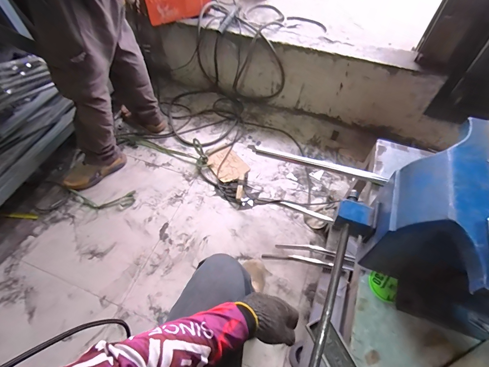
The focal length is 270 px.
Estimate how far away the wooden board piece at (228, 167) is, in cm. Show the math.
Endpoints: (214, 153), (240, 179)
Physical span: about 18.0 cm
Apparent span = sqrt((240 - 214)^2 + (179 - 153)^2) = 37 px
Depth = focal length * physical span / apparent span = 270 * 18.0 / 37 = 131.4 cm
